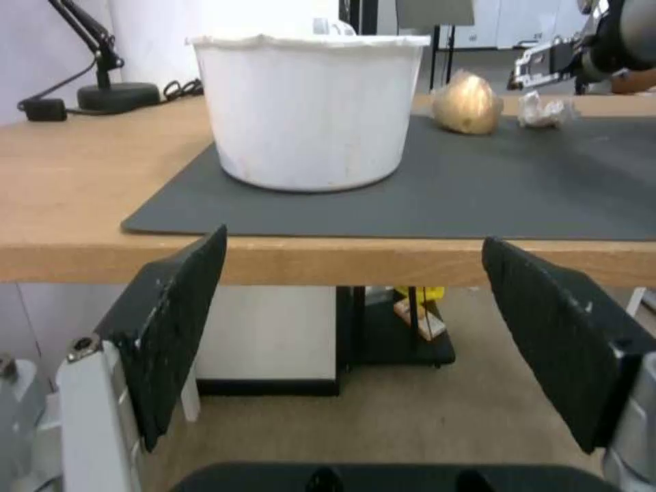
- nearest pick (the surface at column 210, row 272, the surface at column 178, row 321): the surface at column 178, row 321
- the surface at column 303, row 417 distance from lens: 1090 millimeters
- front-most of the surface at column 22, row 218, the surface at column 238, row 453: the surface at column 22, row 218
- sensor-to-surface at column 395, row 63 distance: 277 millimeters
- the surface at column 202, row 376 observed depth: 1157 millimeters
- d(the surface at column 303, row 417, the surface at column 238, row 453): 216 millimeters
